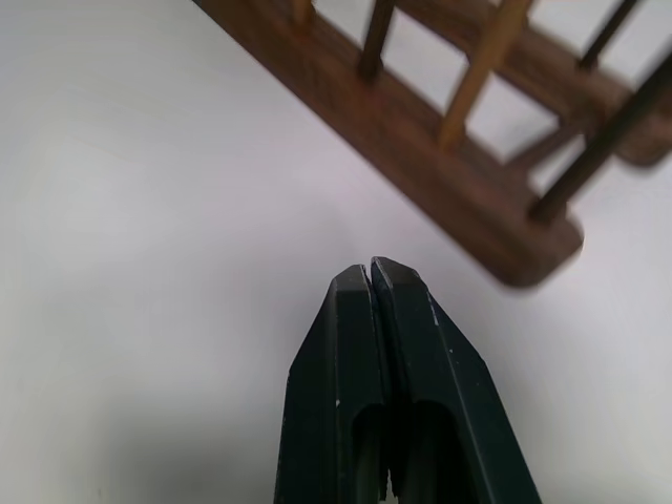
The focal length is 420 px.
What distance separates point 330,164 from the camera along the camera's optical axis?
0.146 m

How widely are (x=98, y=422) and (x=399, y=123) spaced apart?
0.123m

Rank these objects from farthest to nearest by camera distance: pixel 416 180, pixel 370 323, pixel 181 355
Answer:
pixel 416 180
pixel 181 355
pixel 370 323

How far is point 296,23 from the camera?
163 mm

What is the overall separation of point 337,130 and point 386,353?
10.9 centimetres

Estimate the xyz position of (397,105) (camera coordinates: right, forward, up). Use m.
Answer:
(0.023, 0.146, 0.051)

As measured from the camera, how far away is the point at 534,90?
0.632 feet

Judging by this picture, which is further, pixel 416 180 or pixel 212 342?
pixel 416 180

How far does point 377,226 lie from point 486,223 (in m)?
0.034

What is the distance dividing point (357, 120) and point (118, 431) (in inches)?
4.74

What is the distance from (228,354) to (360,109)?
9.7 centimetres

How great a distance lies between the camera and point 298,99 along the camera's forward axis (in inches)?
6.59

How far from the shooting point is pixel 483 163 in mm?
133

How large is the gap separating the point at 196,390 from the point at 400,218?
81 millimetres

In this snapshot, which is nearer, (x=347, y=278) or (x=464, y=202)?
(x=347, y=278)

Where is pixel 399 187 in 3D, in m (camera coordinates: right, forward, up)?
(0.024, 0.146, 0.022)

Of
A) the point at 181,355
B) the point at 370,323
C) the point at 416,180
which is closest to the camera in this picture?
the point at 370,323

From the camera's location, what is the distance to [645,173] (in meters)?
0.172

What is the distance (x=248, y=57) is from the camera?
0.583 feet

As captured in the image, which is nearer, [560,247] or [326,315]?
[326,315]

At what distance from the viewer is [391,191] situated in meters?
0.145

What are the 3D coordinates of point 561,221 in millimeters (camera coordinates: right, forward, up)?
(68, 122, 9)

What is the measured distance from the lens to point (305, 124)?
15.7 cm
